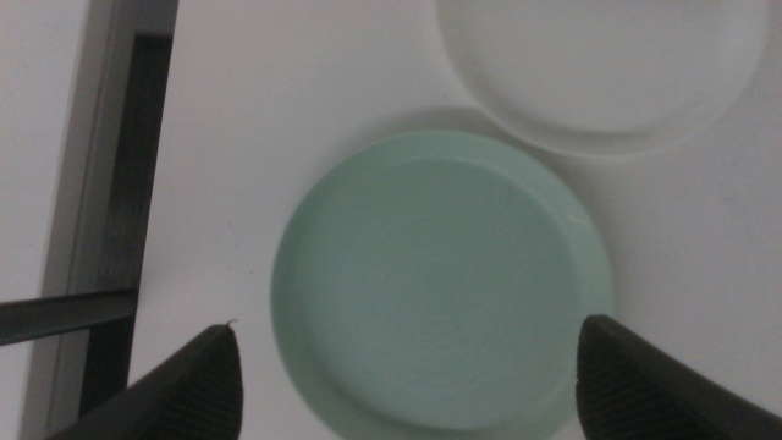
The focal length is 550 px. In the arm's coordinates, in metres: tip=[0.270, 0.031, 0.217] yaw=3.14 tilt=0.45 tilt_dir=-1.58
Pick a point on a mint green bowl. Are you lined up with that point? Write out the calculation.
Mint green bowl: pixel (442, 285)
Spot straight below the gripper: (400, 305)
Offset right in the picture ≈ 0.025 m
Offset up in the picture ≈ 0.011 m
Picture right, in the arm's axes = (cos(yaw), sin(yaw)) = (cos(3.14), sin(3.14)) = (-1.000, 0.002)
Picture up, in the arm's axes = (-sin(yaw), cos(yaw)) = (-0.002, -1.000)
Move = offset right × picture right + offset up × picture up = 0.025 × (-1.000, 0.002) + 0.011 × (-0.002, -1.000) = (-0.025, -0.011) m
Target = tip + move = (0.270, 0.031) + (-0.025, -0.011) = (0.245, 0.020) m
Distance to move = √((-0.025)² + (-0.011)²) = 0.027 m
Lined up (within 0.02 m)? 0.027 ≥ 0.02, so no
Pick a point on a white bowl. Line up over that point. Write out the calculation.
White bowl: pixel (606, 67)
Spot straight below the gripper: (400, 305)
Offset right in the picture ≈ 0.126 m
Offset up in the picture ≈ 0.135 m
Picture right, in the arm's axes = (cos(yaw), sin(yaw)) = (cos(3.14), sin(3.14)) = (-1.000, 0.002)
Picture up, in the arm's axes = (-sin(yaw), cos(yaw)) = (-0.002, -1.000)
Move = offset right × picture right + offset up × picture up = 0.126 × (-1.000, 0.002) + 0.135 × (-0.002, -1.000) = (-0.126, -0.135) m
Target = tip + move = (0.270, 0.031) + (-0.126, -0.135) = (0.144, -0.104) m
Distance to move = √((-0.126)² + (-0.135)²) = 0.185 m
Lined up before the move (within 0.02 m)? 0.185 ≥ 0.02, so no
